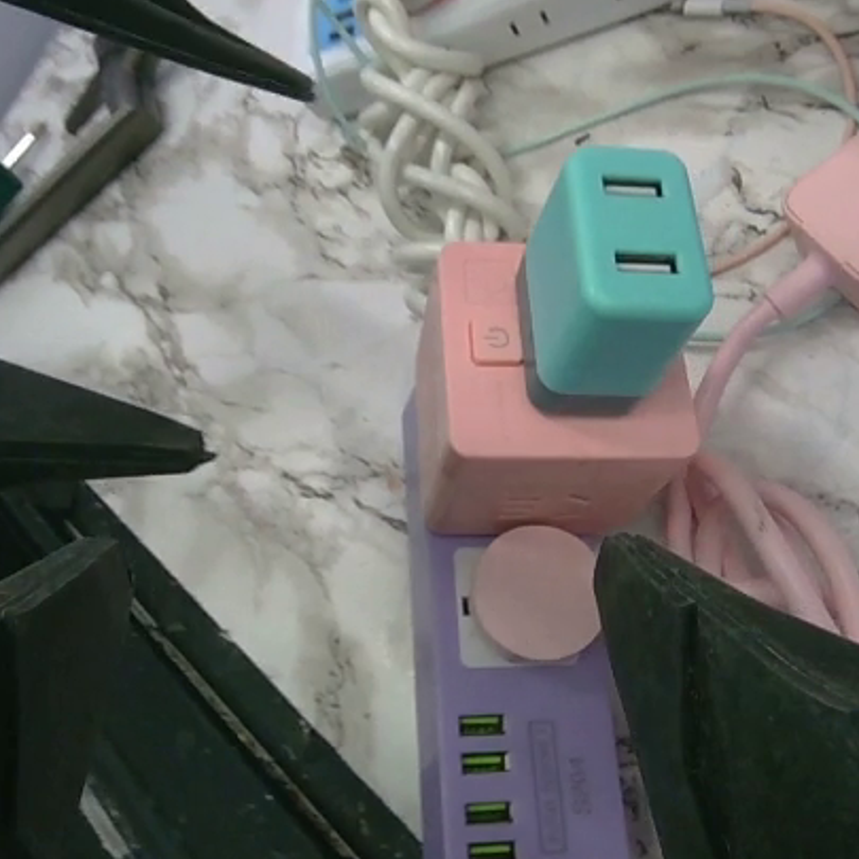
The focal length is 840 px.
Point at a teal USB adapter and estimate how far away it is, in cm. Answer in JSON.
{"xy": [614, 283], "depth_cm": 15.2}
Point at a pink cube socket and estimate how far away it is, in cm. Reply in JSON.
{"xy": [505, 463], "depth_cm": 19.0}
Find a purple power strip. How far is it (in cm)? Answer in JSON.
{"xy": [524, 838], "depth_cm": 20.9}
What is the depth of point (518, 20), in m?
0.329
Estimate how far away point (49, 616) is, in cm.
11.5
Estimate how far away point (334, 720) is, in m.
0.301
